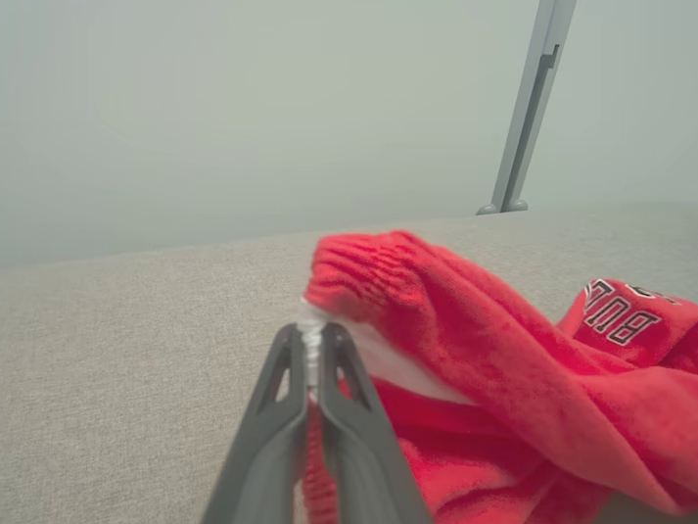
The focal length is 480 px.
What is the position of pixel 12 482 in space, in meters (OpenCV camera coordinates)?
(-0.154, 0.100, 0.201)

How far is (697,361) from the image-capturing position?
0.831 ft

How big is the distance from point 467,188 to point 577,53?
27.3cm

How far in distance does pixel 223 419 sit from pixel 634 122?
0.97 meters

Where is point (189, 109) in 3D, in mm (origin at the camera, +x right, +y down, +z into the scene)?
(-213, -203, 649)

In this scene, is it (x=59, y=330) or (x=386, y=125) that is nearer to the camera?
(x=59, y=330)

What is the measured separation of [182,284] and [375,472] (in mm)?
319

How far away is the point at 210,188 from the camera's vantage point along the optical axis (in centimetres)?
70.7

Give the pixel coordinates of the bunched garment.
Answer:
(576,419)

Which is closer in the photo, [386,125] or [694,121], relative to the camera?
[386,125]

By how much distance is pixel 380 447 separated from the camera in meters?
0.07

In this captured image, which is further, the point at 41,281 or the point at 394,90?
the point at 394,90

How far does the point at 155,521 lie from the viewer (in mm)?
192

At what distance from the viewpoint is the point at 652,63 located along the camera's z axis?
88.8 cm

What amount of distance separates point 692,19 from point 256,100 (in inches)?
30.19

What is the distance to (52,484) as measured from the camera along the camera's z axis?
202 millimetres

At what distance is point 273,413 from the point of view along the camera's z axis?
0.260ft

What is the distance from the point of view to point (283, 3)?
0.64 meters
